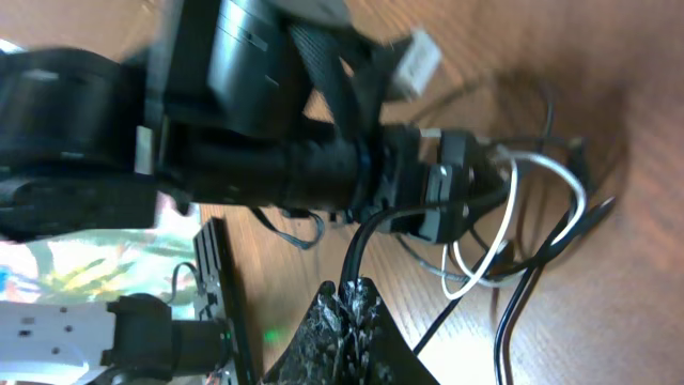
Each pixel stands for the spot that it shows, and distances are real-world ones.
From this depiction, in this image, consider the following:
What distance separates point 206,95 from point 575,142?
10.37 inches

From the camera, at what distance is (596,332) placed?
0.723ft

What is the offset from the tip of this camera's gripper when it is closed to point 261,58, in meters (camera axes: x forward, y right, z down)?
(0.036, -0.029, -0.085)

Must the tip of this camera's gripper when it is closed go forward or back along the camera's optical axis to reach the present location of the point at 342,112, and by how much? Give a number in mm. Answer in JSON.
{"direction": "forward", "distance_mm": 67}

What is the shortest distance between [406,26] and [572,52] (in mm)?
198

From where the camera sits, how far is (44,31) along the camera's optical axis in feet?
2.05

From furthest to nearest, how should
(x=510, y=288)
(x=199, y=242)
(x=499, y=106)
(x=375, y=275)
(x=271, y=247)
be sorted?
(x=199, y=242) > (x=271, y=247) > (x=375, y=275) > (x=499, y=106) > (x=510, y=288)

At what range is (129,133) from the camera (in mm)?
148

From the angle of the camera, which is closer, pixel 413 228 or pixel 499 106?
pixel 413 228

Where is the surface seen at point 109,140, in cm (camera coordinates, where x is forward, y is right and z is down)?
(13.9, -9.3, -2.0)

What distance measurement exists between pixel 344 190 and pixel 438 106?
0.20 meters

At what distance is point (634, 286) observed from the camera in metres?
0.22

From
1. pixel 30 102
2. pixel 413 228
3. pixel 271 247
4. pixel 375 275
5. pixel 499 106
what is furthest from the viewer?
pixel 271 247

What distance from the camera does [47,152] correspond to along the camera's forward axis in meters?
0.12

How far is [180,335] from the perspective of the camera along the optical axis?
0.39m

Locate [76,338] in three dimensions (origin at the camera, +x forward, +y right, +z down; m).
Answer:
(0.302, -0.231, 0.130)

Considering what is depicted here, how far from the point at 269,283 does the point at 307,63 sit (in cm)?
35.8

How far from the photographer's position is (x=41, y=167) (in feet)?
0.41

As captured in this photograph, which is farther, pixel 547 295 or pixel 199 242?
pixel 199 242

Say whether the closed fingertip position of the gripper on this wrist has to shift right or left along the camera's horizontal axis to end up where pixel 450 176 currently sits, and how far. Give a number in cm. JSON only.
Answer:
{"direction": "right", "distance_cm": 6.1}

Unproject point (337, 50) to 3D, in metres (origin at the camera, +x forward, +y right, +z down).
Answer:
(0.143, -0.001, -0.058)

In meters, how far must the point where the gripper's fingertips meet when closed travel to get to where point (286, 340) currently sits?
0.34

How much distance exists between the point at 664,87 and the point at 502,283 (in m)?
0.17

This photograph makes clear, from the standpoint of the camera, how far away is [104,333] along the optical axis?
320 millimetres

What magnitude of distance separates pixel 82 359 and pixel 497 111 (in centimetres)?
42.5

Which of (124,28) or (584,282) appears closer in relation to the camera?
(584,282)

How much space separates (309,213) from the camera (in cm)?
21.0
